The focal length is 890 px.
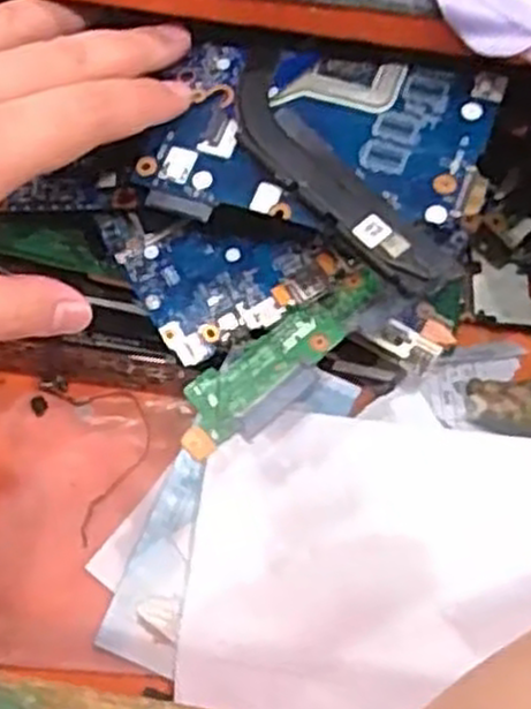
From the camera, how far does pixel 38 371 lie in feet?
1.44

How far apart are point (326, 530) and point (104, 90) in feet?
0.70

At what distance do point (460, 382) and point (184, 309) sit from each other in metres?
0.17

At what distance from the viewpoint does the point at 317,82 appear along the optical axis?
34.6 centimetres

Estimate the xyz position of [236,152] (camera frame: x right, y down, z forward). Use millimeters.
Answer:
(-11, -75, 333)

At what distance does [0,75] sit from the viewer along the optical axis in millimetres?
291

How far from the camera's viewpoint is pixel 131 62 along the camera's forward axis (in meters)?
0.32

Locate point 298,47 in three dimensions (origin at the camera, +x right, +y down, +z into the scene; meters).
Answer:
(0.012, -0.117, 0.342)

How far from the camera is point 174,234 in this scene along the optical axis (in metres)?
0.36

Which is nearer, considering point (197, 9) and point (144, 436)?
point (197, 9)

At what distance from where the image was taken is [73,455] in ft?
1.41

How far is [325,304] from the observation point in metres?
0.36

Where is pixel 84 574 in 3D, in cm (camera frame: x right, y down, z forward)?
(-8.5, 10.3, 40.8)

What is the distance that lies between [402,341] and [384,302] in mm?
31

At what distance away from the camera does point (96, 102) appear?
0.30 metres

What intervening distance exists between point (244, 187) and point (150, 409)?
155 millimetres

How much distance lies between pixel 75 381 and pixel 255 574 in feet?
0.43

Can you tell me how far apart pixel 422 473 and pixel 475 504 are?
2.6 cm

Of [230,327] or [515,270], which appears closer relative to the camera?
[230,327]

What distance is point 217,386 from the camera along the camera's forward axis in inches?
13.72
